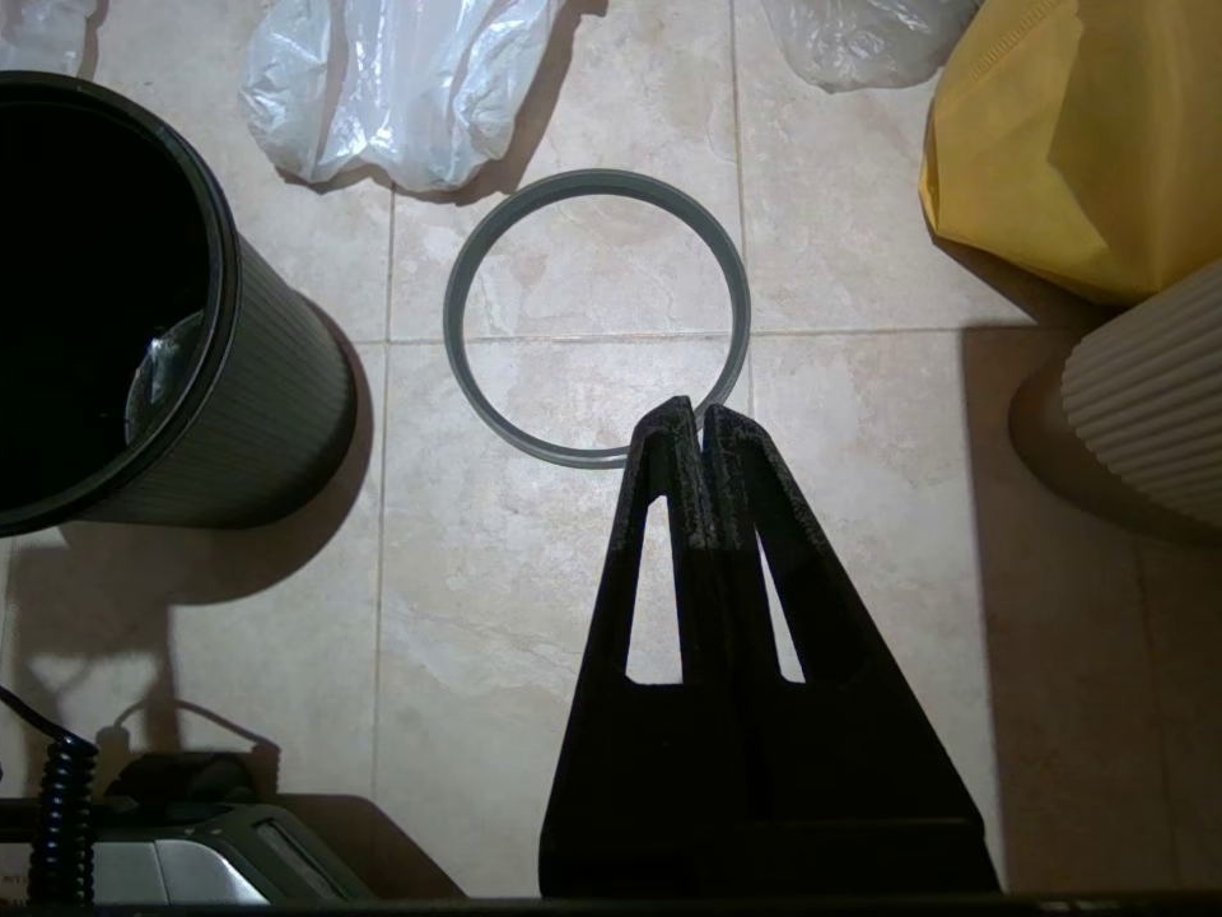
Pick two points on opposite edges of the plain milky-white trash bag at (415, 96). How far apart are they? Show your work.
Actual span ≈ 23.0 cm
Edges: (241, 96), (525, 96)
Span in the image = 525 - 241 = 284 px
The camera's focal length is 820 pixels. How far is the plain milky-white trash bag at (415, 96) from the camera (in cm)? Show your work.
Distance from the camera = focal length · actual span / span in the image = 820 · 23.0 / 284 = 66.4 cm
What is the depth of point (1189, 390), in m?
0.461
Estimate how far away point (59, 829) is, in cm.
37.9
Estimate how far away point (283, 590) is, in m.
0.663
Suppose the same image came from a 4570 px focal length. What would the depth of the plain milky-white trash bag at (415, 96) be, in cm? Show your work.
Distance from the camera = focal length · actual span / span in the image = 4570 · 23.0 / 284 = 370.1 cm
